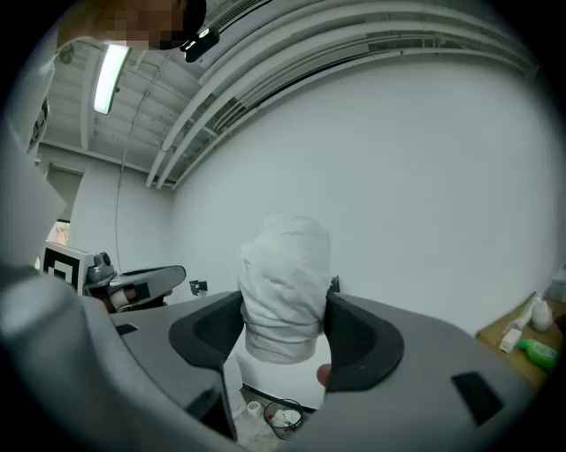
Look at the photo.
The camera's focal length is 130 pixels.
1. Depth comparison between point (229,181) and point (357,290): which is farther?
point (229,181)
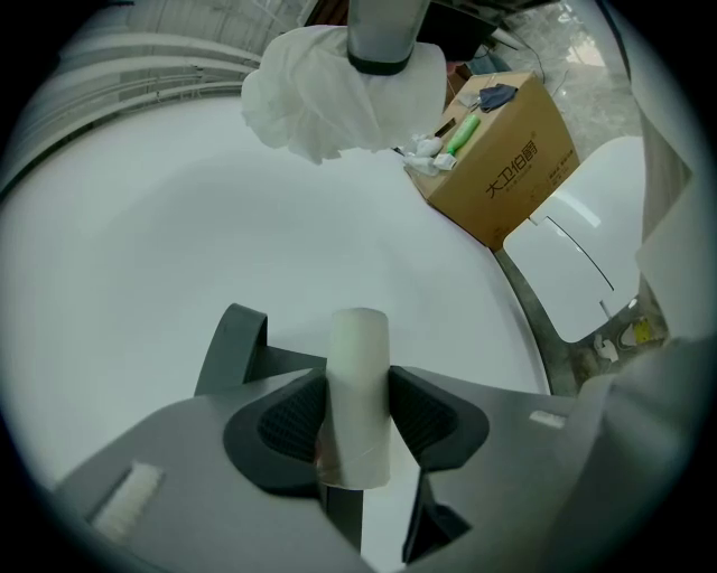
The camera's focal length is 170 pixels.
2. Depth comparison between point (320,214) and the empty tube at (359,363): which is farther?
point (320,214)
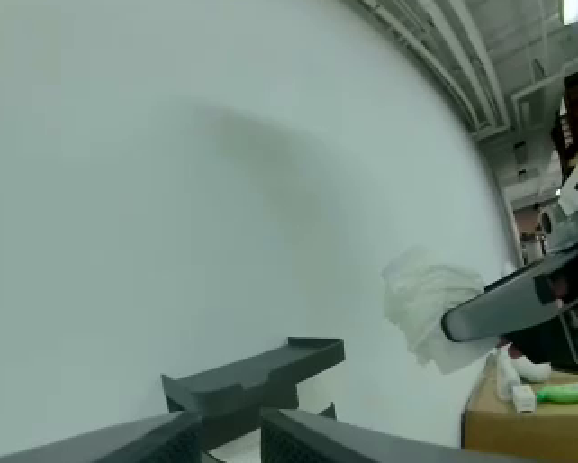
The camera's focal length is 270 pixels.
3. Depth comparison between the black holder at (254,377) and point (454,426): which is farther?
point (454,426)
